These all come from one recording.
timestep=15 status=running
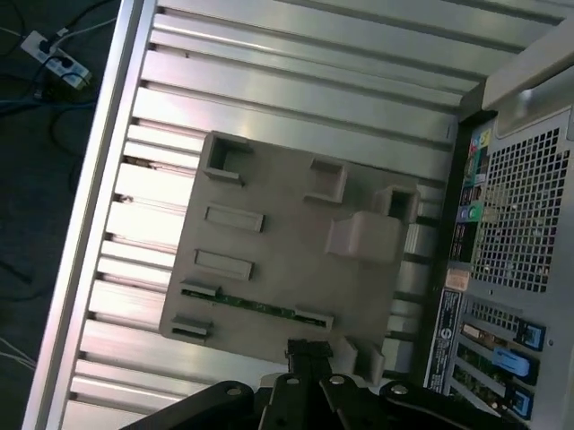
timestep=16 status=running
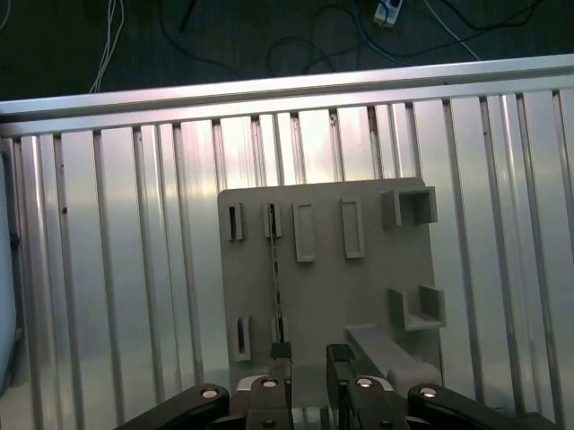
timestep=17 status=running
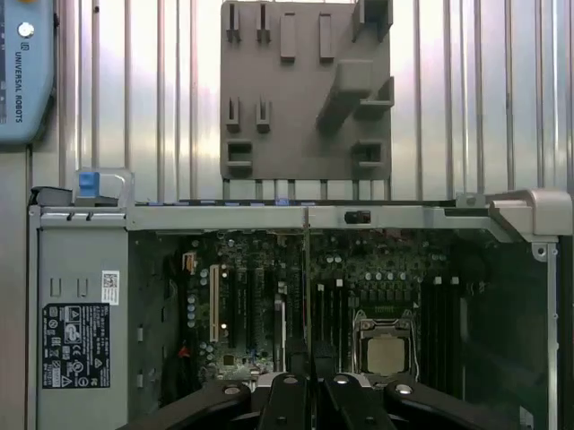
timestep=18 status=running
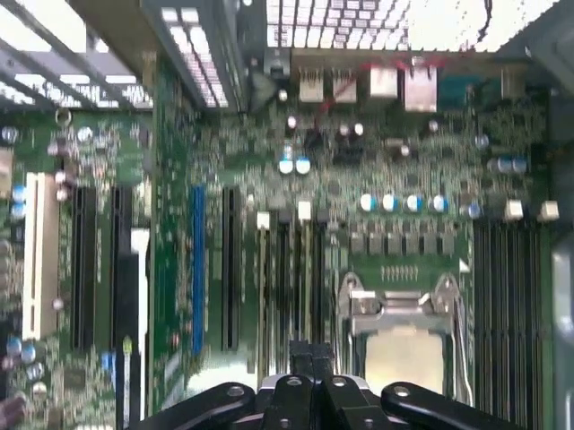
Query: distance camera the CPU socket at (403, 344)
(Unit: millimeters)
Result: 196
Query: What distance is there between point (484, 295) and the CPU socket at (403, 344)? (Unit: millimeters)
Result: 56
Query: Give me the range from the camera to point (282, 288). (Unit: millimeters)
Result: 200
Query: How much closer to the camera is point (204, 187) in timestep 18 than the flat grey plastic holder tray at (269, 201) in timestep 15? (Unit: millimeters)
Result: 146
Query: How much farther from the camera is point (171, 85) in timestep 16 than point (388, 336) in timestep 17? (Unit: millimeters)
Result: 780
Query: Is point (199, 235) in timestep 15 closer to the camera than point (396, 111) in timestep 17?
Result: yep
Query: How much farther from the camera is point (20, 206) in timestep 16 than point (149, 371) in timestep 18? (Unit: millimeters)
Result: 221
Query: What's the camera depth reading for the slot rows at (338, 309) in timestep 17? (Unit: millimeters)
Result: 415
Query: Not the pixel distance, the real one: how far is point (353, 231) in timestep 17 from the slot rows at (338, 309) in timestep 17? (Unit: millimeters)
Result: 93
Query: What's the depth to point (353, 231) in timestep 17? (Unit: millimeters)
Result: 416
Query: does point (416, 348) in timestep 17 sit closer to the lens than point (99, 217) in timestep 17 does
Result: nope
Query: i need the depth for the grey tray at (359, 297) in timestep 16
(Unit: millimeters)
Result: 347
